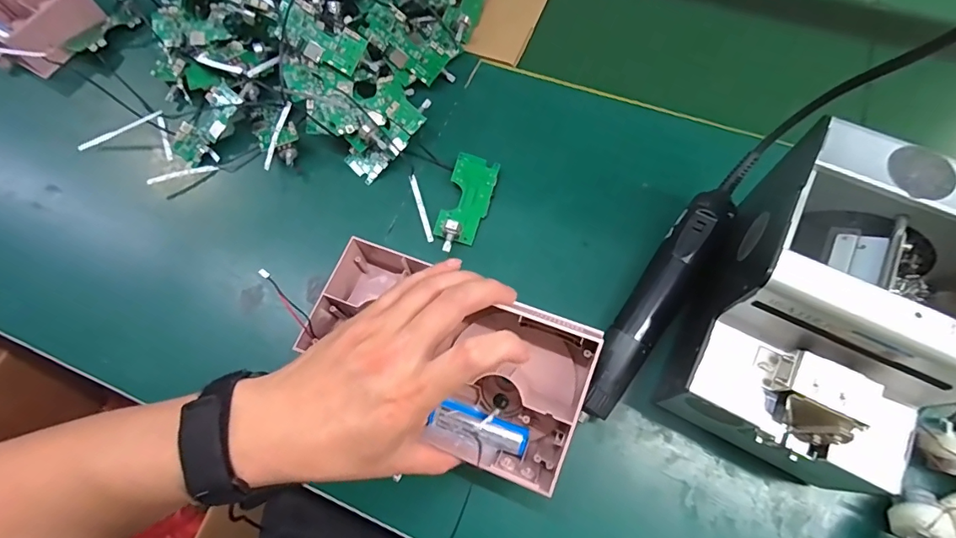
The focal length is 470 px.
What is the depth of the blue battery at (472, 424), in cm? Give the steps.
Edge pixels: (428, 417), (528, 443)
True size ≈ 6.9 cm
Apparent size = √((528 − 428)² + (443 − 417)²) = 103 px
Depth = focal length × true size ÷ apparent size = 470 × 6.9 ÷ 103 = 31.5 cm
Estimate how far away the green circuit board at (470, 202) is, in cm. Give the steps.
Edge pixels: (481, 158), (449, 251)
True size ≈ 9.1 cm
Apparent size = √((481 − 449)² + (251 − 158)²) = 98 px
Depth = focal length × true size ÷ apparent size = 470 × 9.1 ÷ 98 = 43.6 cm
